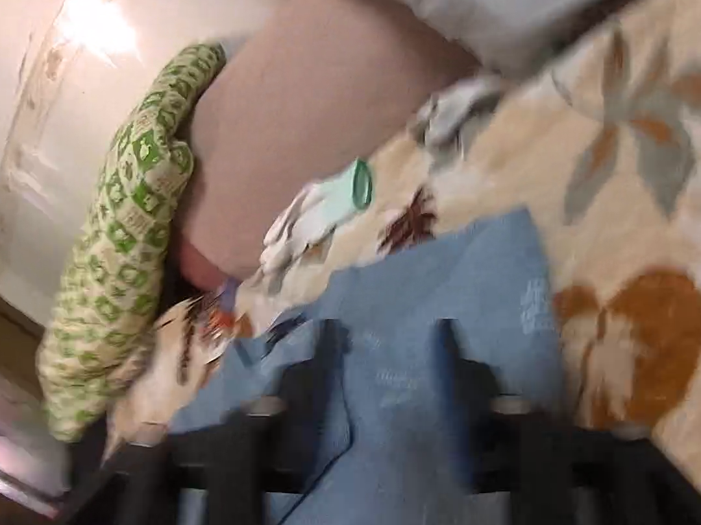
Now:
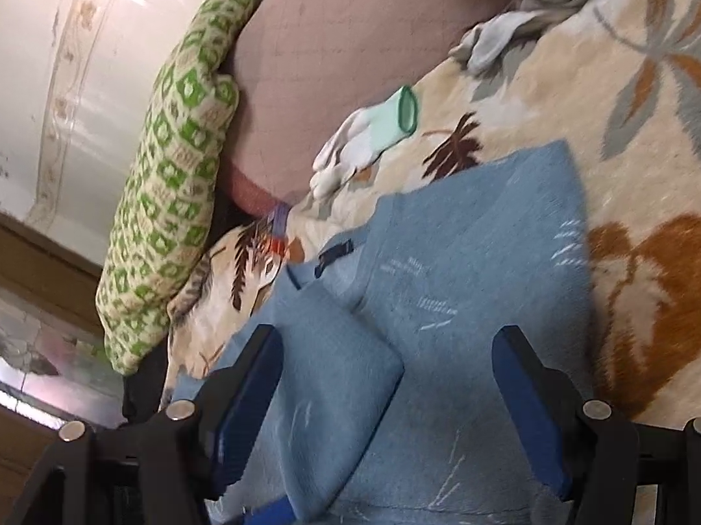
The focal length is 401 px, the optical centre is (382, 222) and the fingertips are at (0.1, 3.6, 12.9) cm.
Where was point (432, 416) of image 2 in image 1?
[396, 493]
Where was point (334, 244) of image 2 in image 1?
[285, 319]
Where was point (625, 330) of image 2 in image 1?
[601, 386]
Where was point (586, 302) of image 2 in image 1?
[557, 363]
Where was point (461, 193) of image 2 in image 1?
[419, 263]
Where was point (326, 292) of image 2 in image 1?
[277, 368]
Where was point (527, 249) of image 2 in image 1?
[490, 315]
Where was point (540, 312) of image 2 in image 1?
[508, 375]
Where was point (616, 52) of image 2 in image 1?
[573, 120]
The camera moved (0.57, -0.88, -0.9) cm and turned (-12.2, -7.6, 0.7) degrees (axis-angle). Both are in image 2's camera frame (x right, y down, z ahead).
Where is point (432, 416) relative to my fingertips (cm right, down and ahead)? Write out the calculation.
In image 1: (396, 493)
Lens distortion: too large to triangulate
Depth by eye: about 21.4 cm
Right of the camera: about 2.9 cm
Down from the camera: about 11.4 cm
Offset = (right, down, depth) - fingertips = (2.9, 11.4, 21.4) - (0.1, 3.6, 12.9) = (2.8, 7.8, 8.5) cm
Would closing now pinch that exact spot? no
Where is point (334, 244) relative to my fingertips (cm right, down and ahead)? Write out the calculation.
In image 1: (285, 319)
Lens distortion: too large to triangulate
Depth by eye: about 36.9 cm
Right of the camera = (x - centre x) * depth / focal length = (334 - 382) * 36.9 / 401 = -4.4 cm
Down from the camera = (y - centre y) * depth / focal length = (244 - 222) * 36.9 / 401 = 2.0 cm
Offset = (right, down, depth) - fingertips = (-4.4, 2.0, 36.9) - (0.1, 3.6, 12.9) = (-4.5, -1.6, 24.0) cm
Would closing now pinch that exact spot? no
